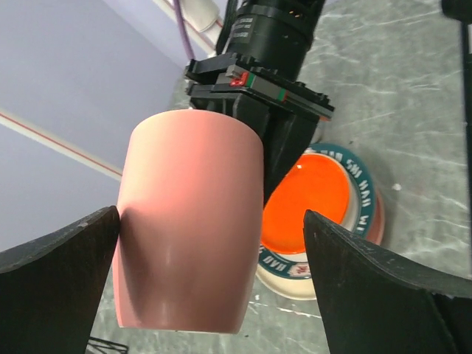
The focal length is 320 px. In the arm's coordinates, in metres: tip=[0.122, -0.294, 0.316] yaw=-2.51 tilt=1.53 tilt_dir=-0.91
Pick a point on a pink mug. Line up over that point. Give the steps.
Pink mug: at (191, 195)
Going straight down, the gripper lands at: (211, 216)
Offset right in the image ≈ -0.001 m
Offset up in the image ≈ 0.005 m
Image right, in the arm's axes = (cos(yaw), sin(yaw)) = (cos(-2.51), sin(-2.51)) = (-0.807, -0.590)
Image up, in the arm's axes = (-sin(yaw), cos(yaw)) = (0.590, -0.807)
Move = offset right × image right + offset up × image up = -0.001 × (-0.807, -0.590) + 0.005 × (0.590, -0.807) = (0.004, -0.003) m
Target = tip + move = (0.122, -0.294) + (0.004, -0.003) = (0.126, -0.297) m
Distance to move = √(0.004² + (-0.003)²) = 0.005 m
Lined up before the move (within 0.02 m)? 0.005 < 0.02, so yes
